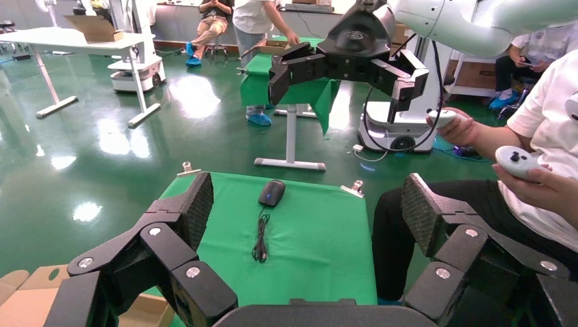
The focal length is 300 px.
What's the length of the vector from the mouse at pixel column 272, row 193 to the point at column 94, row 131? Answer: 2.149 meters
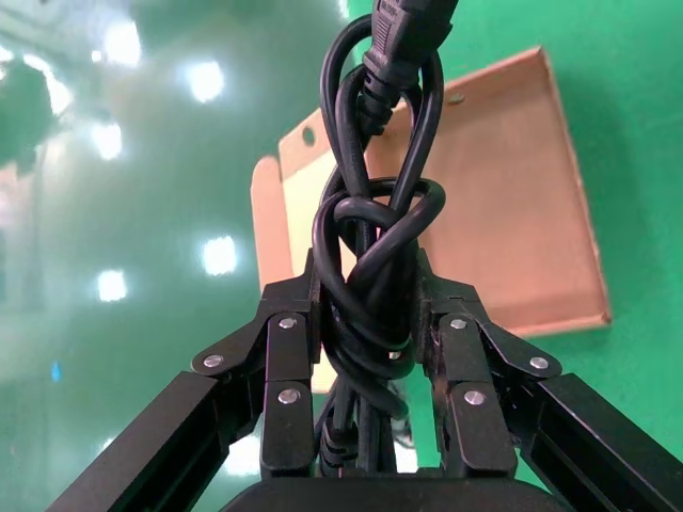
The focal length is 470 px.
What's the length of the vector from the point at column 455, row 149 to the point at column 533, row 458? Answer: 0.253 meters
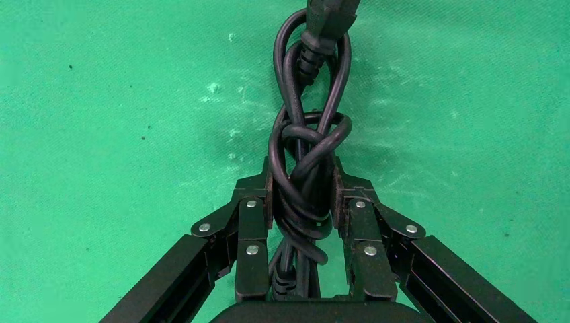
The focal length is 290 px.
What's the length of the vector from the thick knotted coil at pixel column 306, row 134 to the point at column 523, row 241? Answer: 0.141 meters
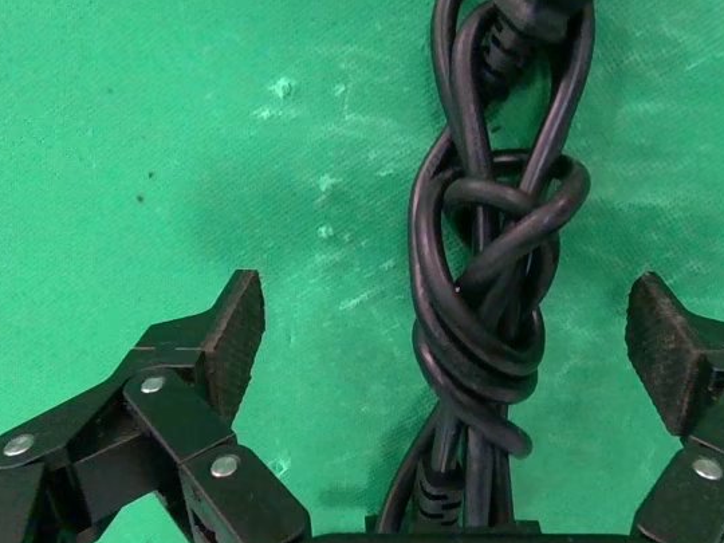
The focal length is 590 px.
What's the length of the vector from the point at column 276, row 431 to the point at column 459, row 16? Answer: 0.123 meters
